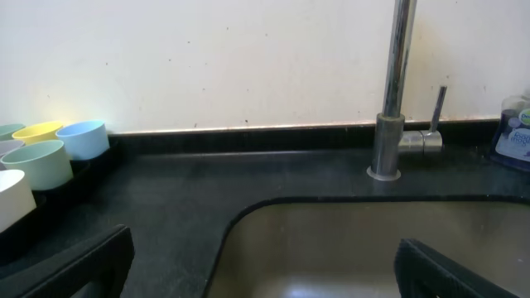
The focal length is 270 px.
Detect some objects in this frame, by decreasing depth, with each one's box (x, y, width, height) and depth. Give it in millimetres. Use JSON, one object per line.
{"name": "pastel cup", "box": [12, 121, 50, 24], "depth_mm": 517}
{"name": "pastel cup", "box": [56, 120, 53, 41], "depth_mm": 470}
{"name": "sink basin", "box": [205, 201, 325, 97], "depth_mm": 433}
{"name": "dish soap bottle", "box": [490, 96, 40, 75], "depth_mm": 415}
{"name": "pastel cup", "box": [0, 140, 73, 50], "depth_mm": 397}
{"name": "silver metal faucet", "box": [367, 0, 79, 180], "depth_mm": 385}
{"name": "black tray", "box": [0, 142, 122, 124], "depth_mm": 330}

